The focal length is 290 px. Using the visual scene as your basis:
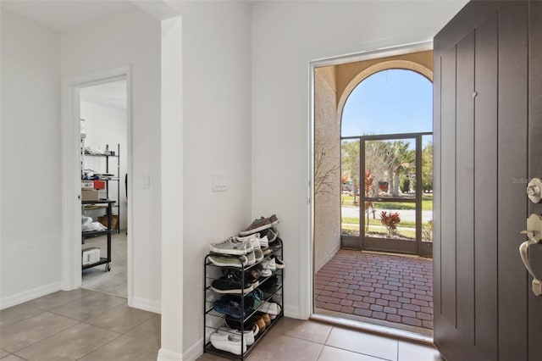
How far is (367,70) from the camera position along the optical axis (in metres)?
4.21

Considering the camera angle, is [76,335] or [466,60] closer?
[466,60]

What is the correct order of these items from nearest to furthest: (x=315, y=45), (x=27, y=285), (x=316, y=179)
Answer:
(x=315, y=45) → (x=27, y=285) → (x=316, y=179)

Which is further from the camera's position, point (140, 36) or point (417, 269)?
point (417, 269)

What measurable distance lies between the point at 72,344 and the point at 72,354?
0.14 metres

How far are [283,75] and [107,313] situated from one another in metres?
2.45

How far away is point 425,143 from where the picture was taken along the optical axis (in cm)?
425

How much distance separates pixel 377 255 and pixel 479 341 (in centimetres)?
303

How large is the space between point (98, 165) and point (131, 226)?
437 cm

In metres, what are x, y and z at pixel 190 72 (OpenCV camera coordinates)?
(-0.49, -0.65, 1.76)

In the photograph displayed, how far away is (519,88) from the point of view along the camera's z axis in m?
1.15

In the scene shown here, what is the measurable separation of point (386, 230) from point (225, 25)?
148 inches

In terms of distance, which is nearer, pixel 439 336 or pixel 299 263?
pixel 439 336

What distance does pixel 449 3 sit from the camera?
73.4 inches

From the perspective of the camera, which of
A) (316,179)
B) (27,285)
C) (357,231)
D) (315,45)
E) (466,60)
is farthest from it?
(357,231)

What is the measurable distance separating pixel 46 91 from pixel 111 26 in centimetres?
93

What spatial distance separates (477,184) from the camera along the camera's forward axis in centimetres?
144

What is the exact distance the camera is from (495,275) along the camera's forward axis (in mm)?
1294

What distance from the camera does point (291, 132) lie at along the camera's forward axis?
2.35m

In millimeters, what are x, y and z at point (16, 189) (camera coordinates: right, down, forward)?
(-2312, 81, 2631)

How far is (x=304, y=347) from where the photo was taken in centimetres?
192

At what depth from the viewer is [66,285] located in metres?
2.94

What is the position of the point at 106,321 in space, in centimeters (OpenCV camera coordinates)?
(-130, 111, 228)
